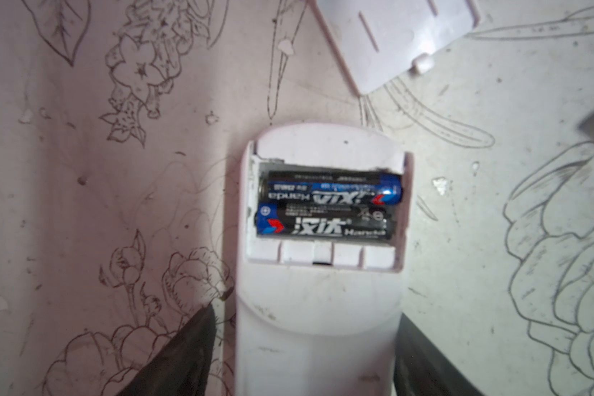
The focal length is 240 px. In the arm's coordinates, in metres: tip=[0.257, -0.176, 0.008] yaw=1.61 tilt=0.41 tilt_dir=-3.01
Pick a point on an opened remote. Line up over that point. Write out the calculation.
Opened remote: at (319, 330)
Spot straight below the gripper: (297, 326)
Offset right in the picture ≈ 0.007 m
Offset up in the picture ≈ 0.008 m
Picture right, in the arm's axes = (cos(yaw), sin(yaw)) = (cos(1.61), sin(1.61)) = (-0.039, 0.999)
Picture up, in the arm's axes = (-sin(yaw), cos(yaw)) = (-0.999, -0.039)
Move = offset right × picture right + offset up × picture up = 0.007 × (-0.039, 0.999) + 0.008 × (-0.999, -0.039) = (-0.008, 0.007) m
New position = tip + move = (0.257, -0.176) + (-0.008, 0.007) = (0.249, -0.169) m
Distance to move = √((-0.008)² + 0.007²) = 0.011 m
Already lined up (within 0.02 m)? 0.011 < 0.02, so yes
